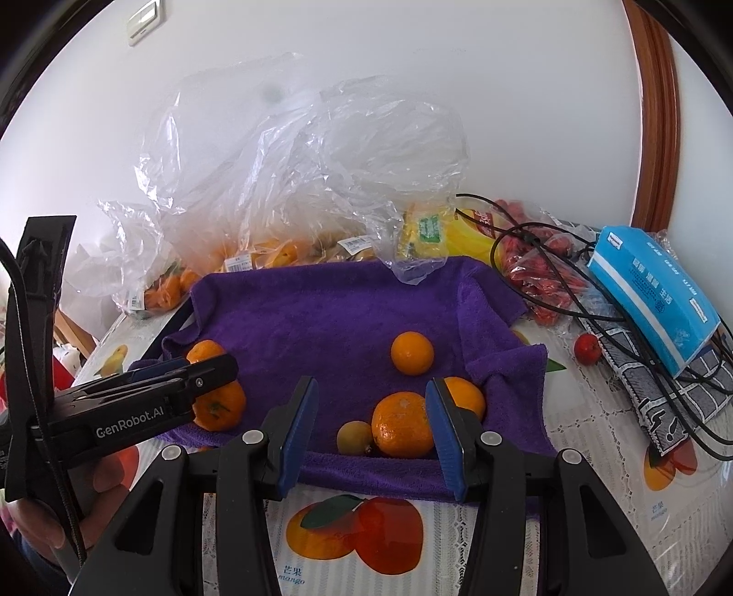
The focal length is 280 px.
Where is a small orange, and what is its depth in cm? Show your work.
Pixel: (412, 352)
Opposite edges: (390, 353), (434, 353)
Span in the image = 434 - 390 = 44 px
Real span ≈ 3.3 cm
Depth = focal length · real span / span in the image = 280 · 3.3 / 44 = 21.0 cm
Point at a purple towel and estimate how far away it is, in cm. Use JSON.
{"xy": [329, 311], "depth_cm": 28.8}
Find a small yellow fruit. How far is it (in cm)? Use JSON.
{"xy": [353, 438], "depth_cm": 15.9}
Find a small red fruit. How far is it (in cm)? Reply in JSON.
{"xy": [587, 348], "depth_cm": 18.5}
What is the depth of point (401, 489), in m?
0.14
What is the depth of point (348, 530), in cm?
13.1
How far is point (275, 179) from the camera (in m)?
0.24
